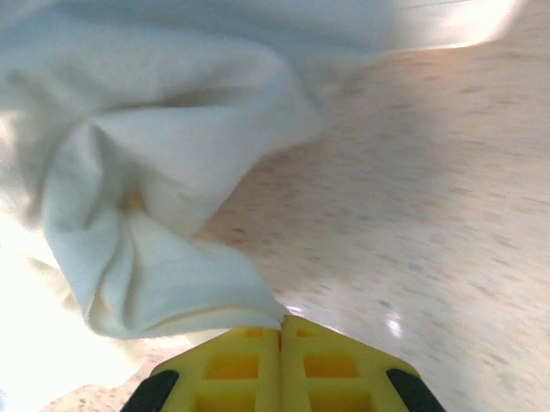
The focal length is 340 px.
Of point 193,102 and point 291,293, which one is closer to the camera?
point 193,102

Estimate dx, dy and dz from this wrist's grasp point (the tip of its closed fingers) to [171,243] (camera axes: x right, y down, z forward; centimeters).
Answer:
(-3.5, -2.4, 1.4)

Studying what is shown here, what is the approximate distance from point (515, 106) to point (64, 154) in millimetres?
185

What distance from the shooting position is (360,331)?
0.166 meters

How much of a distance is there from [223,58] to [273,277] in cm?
10.0

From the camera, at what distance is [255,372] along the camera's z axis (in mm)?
71

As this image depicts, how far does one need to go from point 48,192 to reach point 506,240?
0.189 m

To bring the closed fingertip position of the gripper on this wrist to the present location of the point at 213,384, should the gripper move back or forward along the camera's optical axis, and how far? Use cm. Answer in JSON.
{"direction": "back", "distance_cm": 3.4}

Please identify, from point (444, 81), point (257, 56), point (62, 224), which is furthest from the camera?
point (444, 81)

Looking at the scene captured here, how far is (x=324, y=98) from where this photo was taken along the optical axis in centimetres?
15.5

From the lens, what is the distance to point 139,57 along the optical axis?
114mm

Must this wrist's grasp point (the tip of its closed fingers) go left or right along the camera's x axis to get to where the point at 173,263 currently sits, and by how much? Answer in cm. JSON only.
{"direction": "left", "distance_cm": 3.3}

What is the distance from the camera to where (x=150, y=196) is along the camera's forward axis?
0.126 m

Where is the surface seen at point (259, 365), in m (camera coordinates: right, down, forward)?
(-0.004, 0.032, 0.069)

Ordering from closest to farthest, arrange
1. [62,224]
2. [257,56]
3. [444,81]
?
[62,224] → [257,56] → [444,81]

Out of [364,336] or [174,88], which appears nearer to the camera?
[174,88]

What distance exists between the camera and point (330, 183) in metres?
0.159

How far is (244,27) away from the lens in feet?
0.452

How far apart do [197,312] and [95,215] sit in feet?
0.157

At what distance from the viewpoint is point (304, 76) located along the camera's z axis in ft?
0.477

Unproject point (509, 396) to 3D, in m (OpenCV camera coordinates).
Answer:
(0.115, 0.093, 0.165)

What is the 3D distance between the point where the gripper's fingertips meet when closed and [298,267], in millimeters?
72

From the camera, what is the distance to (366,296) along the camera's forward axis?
16.4cm

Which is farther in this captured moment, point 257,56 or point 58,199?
point 257,56

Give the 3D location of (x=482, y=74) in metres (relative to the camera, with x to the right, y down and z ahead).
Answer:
(0.093, -0.061, 0.150)

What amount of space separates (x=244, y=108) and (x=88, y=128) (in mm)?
54

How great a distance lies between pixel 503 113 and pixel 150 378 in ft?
0.566
